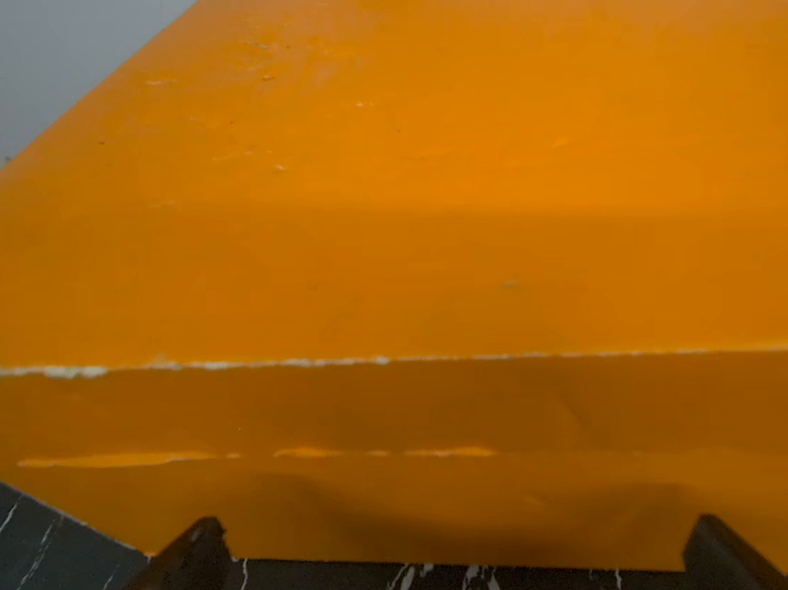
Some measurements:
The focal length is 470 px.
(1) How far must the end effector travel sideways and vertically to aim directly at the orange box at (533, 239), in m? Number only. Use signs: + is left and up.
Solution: (-0.014, 0.054)
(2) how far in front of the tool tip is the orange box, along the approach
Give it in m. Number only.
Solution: 0.020
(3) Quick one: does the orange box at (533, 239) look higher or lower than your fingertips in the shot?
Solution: higher
